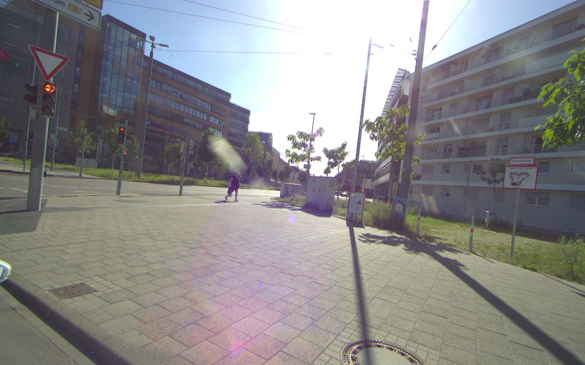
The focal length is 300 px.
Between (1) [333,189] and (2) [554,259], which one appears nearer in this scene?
(2) [554,259]

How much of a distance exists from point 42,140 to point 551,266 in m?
68.4

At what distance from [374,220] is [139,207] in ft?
29.7

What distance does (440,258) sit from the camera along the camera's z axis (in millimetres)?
7096

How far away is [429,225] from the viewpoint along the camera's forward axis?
53.2 feet

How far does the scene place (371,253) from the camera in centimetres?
677

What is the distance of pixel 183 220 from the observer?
870 cm

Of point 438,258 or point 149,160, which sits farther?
point 149,160

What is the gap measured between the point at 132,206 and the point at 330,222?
7.31 metres

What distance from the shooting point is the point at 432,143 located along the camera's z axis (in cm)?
4317

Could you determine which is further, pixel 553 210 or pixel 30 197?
pixel 553 210

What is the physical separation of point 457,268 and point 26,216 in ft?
32.3

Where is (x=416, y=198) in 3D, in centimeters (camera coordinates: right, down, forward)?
(1902, 110, 4639)

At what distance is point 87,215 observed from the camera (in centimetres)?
788

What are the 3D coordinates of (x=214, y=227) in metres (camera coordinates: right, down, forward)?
(-2.10, 0.95, 8.03)

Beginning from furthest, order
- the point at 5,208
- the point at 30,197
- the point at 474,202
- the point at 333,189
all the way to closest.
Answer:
the point at 474,202 → the point at 333,189 → the point at 30,197 → the point at 5,208

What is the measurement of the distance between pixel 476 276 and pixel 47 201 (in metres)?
12.4

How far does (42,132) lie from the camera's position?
5066 centimetres

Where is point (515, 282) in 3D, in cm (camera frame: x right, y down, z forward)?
(414, 165, 560)

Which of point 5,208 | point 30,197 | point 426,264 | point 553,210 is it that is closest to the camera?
point 426,264

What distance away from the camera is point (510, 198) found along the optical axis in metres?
33.2

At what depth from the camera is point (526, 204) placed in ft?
104

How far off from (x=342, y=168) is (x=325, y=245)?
26.5 metres
